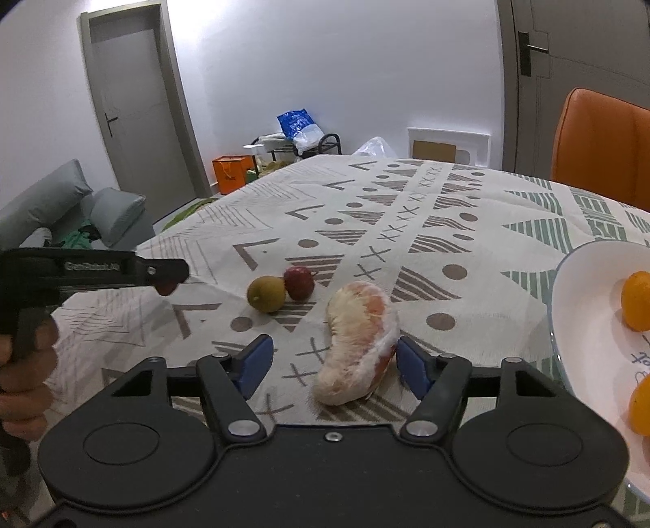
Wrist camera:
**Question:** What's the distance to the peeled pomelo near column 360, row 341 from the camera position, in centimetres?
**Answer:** 15.2 cm.

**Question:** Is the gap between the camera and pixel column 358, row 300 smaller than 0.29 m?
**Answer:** Yes.

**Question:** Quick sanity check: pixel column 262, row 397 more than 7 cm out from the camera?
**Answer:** Yes.

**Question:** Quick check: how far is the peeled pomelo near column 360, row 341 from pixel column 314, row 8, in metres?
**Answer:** 2.011 m.

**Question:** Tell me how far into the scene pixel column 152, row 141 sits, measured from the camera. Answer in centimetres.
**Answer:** 212.0 cm.

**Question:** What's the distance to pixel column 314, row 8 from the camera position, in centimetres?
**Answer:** 133.5 cm.

